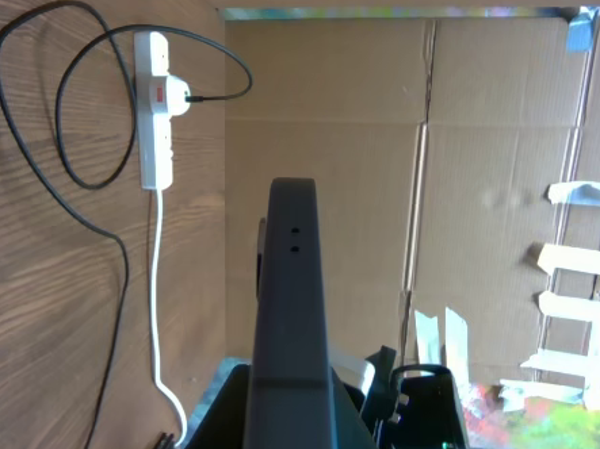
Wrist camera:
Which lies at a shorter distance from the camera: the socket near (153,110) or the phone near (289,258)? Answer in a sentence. Weighing the socket near (153,110) against the phone near (289,258) for camera distance, the nearer is the phone.
